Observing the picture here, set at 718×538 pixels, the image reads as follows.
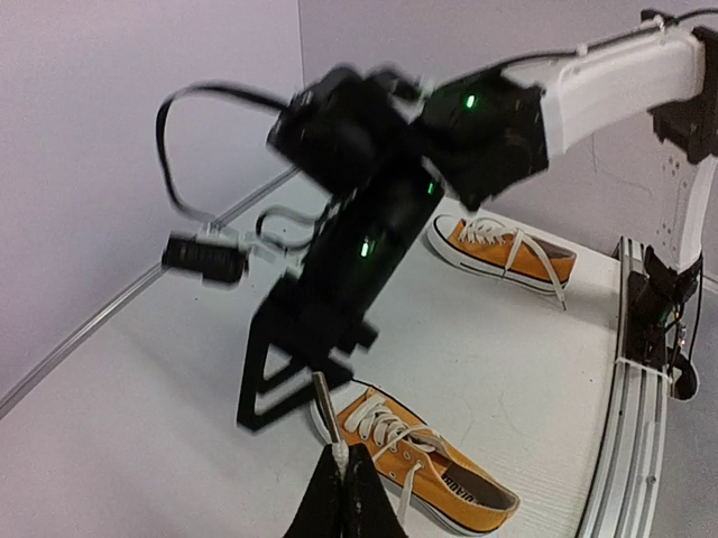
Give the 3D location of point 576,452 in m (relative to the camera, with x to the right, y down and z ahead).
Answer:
(0.269, 0.226, 0.361)

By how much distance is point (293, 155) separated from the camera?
8.09 inches

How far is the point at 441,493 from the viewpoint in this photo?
0.300 metres

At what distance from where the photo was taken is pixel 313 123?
0.620 ft

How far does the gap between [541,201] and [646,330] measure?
327 millimetres

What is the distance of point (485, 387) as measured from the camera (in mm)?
440

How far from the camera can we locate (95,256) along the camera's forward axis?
529 millimetres

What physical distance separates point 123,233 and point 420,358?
509 millimetres

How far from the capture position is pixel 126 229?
1.863 feet

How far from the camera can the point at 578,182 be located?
0.619 m

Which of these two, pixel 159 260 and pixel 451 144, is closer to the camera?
pixel 451 144

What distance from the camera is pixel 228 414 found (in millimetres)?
420

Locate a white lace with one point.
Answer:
(339, 450)

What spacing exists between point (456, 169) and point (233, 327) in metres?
0.410

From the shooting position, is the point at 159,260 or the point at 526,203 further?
the point at 526,203

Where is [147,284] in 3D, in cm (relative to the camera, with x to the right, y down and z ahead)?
(-34.3, 3.7, 58.7)

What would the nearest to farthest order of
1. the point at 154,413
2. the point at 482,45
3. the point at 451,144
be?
the point at 451,144 < the point at 154,413 < the point at 482,45

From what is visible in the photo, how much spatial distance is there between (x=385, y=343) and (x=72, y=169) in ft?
1.703
